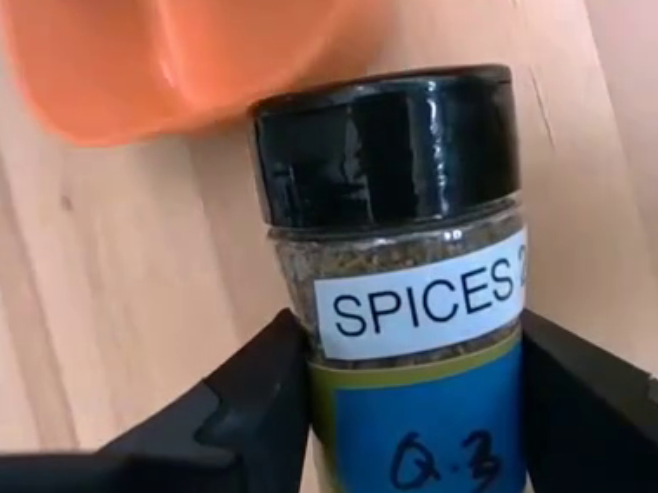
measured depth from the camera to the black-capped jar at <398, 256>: 8.1 cm
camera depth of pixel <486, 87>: 8.1 cm
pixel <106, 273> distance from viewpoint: 25.0 cm
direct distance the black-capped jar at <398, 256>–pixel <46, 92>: 13.2 cm
